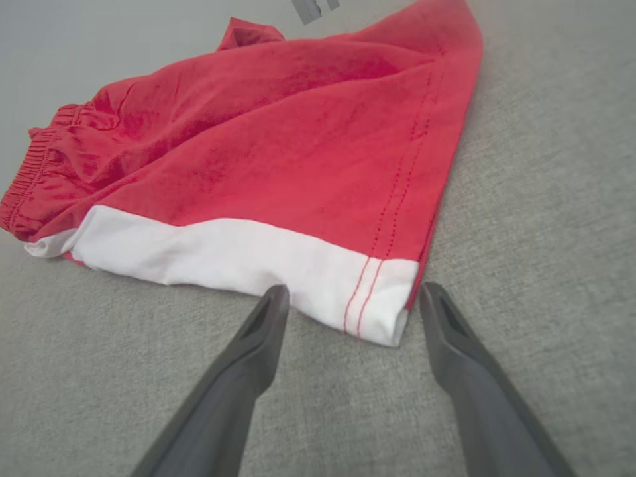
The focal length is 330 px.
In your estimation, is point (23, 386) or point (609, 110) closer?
point (609, 110)

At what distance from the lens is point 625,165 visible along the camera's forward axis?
73 mm

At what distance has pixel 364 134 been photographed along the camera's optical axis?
0.400 ft

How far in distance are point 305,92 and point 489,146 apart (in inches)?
2.93

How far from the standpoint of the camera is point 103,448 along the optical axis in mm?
116

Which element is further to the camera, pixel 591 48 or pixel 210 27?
pixel 210 27

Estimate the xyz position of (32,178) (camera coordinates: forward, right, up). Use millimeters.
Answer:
(224, -186, 39)

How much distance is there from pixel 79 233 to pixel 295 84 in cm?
14.3

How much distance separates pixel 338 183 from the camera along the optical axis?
4.60 inches

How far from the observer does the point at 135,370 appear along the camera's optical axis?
129mm

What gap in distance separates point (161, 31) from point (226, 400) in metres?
0.669

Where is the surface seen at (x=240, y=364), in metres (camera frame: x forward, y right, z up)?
(0.073, -0.017, -0.027)

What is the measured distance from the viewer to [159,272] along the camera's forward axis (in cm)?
14.8

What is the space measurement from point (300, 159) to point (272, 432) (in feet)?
0.311

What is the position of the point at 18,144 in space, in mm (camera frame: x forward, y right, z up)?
(696, -607, 192)

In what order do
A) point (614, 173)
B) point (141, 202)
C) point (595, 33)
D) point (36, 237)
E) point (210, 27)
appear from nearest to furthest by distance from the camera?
1. point (614, 173)
2. point (595, 33)
3. point (141, 202)
4. point (36, 237)
5. point (210, 27)

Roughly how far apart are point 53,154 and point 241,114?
0.157 metres

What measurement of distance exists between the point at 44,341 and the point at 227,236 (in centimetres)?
13.0

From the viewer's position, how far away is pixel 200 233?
0.463ft

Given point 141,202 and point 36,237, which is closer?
point 141,202

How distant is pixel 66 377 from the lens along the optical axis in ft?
0.498

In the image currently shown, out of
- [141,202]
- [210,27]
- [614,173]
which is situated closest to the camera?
[614,173]

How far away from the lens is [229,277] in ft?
0.403
